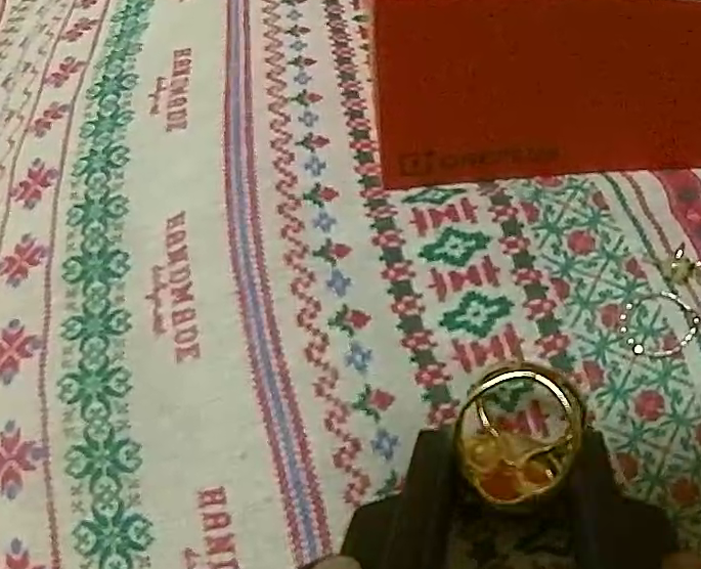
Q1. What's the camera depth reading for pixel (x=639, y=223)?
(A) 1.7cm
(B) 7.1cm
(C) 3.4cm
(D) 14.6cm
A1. (D) 14.6cm

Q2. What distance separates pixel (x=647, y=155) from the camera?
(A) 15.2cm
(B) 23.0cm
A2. (A) 15.2cm

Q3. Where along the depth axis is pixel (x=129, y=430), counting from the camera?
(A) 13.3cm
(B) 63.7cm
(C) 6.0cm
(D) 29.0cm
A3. (A) 13.3cm

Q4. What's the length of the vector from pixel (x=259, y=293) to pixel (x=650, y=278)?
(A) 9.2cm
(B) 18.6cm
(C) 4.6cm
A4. (A) 9.2cm

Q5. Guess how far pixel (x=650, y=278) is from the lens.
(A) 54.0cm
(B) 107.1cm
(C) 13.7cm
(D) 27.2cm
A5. (C) 13.7cm

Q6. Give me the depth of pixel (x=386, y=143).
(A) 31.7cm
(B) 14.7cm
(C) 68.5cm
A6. (B) 14.7cm

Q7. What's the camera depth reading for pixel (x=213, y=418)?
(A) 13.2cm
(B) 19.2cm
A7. (A) 13.2cm

